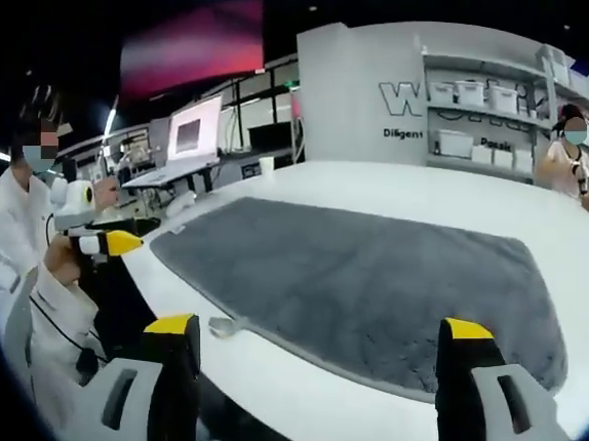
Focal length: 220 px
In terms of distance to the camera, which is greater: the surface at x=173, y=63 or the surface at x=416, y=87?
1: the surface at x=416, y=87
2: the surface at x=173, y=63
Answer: 1
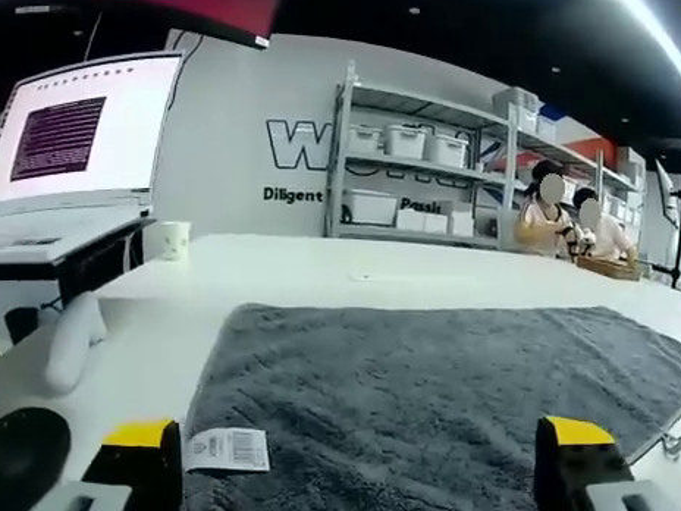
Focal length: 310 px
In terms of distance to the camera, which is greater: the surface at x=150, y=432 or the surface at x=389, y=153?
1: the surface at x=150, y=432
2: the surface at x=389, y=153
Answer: 2
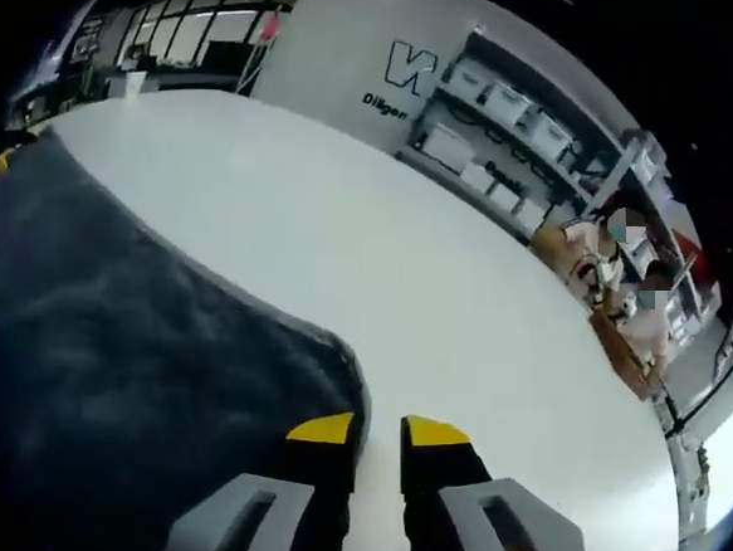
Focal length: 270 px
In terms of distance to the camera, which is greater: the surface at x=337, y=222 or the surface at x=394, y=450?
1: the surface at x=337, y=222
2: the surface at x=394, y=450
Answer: 1
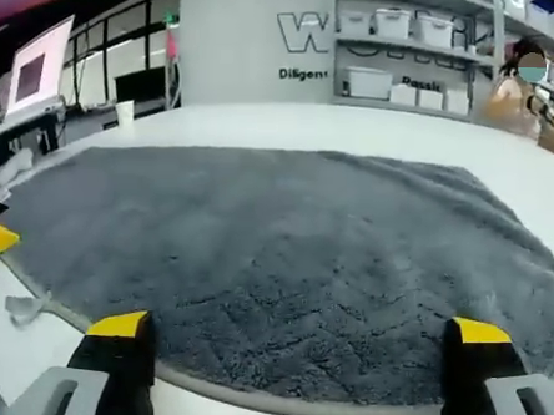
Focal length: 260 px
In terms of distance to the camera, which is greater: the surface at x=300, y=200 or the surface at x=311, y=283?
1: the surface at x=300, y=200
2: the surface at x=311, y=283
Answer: 1
